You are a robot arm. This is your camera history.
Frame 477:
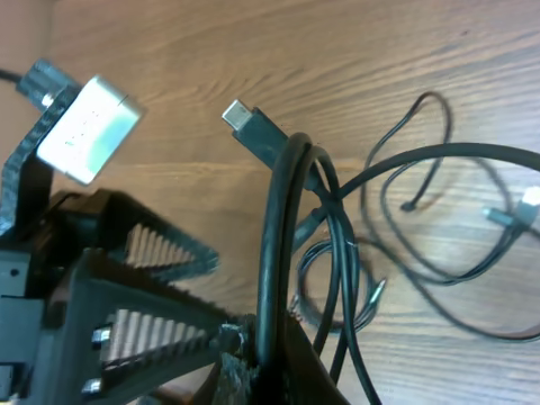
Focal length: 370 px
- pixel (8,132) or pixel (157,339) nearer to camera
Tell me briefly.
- Pixel (157,339) is in front.
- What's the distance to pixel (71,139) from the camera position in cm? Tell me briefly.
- Looks like 15.1 centimetres.
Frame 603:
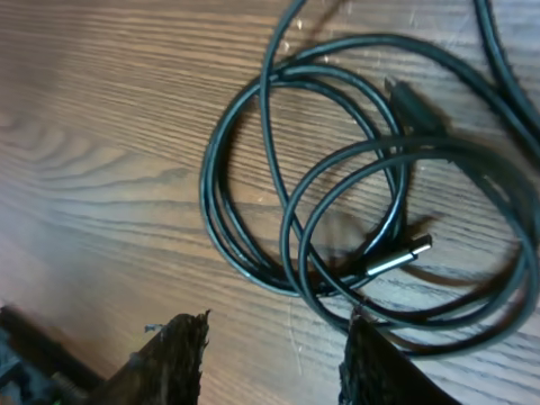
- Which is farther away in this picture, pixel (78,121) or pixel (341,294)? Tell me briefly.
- It would be pixel (78,121).
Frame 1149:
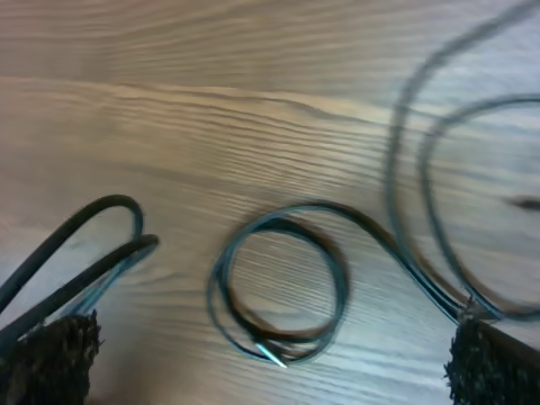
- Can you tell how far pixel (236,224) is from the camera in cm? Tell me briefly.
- Approximately 30.2 centimetres.
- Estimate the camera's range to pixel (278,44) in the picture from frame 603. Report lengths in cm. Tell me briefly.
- Approximately 15.7 centimetres.
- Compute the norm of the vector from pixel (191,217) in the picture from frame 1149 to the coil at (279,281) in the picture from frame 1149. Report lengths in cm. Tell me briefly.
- My estimate is 9.5 centimetres.
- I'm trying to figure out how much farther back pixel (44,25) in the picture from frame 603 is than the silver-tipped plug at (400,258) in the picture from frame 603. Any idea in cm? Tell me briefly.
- 9.8 centimetres.
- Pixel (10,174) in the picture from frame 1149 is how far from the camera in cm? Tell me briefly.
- That's 42.4 centimetres.
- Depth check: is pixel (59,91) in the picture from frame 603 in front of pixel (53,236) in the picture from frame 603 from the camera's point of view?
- Yes.
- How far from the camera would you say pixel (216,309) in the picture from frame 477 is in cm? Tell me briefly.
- Somewhere near 16.0 centimetres.
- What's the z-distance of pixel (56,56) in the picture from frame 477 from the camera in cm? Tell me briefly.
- Roughly 81.7 centimetres.
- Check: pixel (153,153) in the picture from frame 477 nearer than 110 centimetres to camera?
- Yes.
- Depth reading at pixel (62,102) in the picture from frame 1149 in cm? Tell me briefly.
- About 37.1 centimetres.
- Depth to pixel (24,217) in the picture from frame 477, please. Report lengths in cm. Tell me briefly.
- I'd estimate 15.7 centimetres.
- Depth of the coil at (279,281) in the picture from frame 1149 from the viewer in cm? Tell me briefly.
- Close to 29.2 centimetres.
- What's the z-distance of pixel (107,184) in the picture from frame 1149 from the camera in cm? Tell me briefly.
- Looks like 35.9 centimetres.
